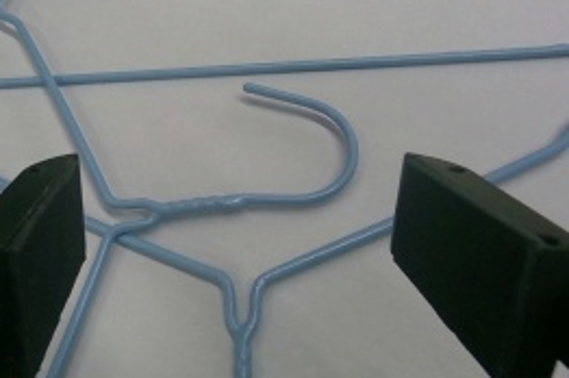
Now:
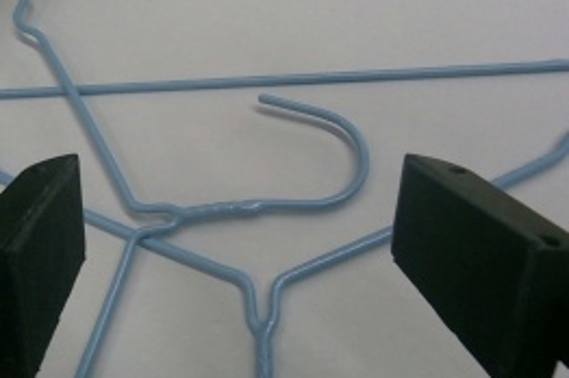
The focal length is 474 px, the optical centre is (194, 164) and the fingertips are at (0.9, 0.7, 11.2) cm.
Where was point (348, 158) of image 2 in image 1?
[336, 150]
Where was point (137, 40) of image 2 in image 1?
[120, 27]
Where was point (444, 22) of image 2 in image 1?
[440, 6]
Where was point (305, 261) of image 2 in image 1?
[289, 259]
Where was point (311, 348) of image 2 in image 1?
[293, 352]
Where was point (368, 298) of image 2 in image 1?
[353, 299]
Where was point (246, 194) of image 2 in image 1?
[228, 189]
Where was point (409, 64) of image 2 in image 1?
[403, 50]
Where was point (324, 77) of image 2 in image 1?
[313, 64]
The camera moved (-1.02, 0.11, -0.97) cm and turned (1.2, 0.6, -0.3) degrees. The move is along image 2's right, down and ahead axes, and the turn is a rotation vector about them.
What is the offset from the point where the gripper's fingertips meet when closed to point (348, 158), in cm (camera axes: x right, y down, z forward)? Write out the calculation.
Match in image 1: (336, 150)
Lens distortion: small
Corrected for the turn = (336, 150) rotated by (-1.2, -0.6, 0.3) degrees = (331, 161)
Parallax in x = 331 - 348 = -17 px
Pixels from centre = 331 - 194 = 137 px
Depth = (focal length * move right - pixels from centre * move ahead) / parallax = (474 * (-1.02) - 137 * (-0.97)) / (-17) = (-483.48 - (-132.89)) / (-17) = -350.59 / (-17) = 20.6 cm
Right of the camera = (x - centre x) * depth / focal length = (348 - 194) * 20.6 / 474 = 6.7 cm
Down from the camera = (y - centre y) * depth / focal length = (158 - 164) * 20.6 / 474 = -0.3 cm
Offset = (right, down, depth) - fingertips = (6.7, -0.3, 20.6) - (0.9, 0.7, 11.2) = (5.8, -1.0, 9.4) cm
Between the fingers? no
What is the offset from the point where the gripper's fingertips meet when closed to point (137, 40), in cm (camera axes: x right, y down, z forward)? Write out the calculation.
Match in image 1: (120, 27)
Lens distortion: small
Corrected for the turn = (120, 27) rotated by (-1.2, -0.6, 0.3) degrees = (116, 37)
Parallax in x = 116 - 137 = -21 px
Pixels from centre = 116 - 194 = -78 px
Depth = (focal length * move right - pixels from centre * move ahead) / parallax = (474 * (-1.02) - (-78) * (-0.97)) / (-21) = (-483.48 - 75.66) / (-21) = -559.14 / (-21) = 26.6 cm
Right of the camera = (x - centre x) * depth / focal length = (137 - 194) * 26.6 / 474 = -3.2 cm
Down from the camera = (y - centre y) * depth / focal length = (40 - 164) * 26.6 / 474 = -7.0 cm
Offset = (right, down, depth) - fingertips = (-3.2, -7.0, 26.6) - (0.9, 0.7, 11.2) = (-4.1, -7.7, 15.4) cm
Between the fingers? no
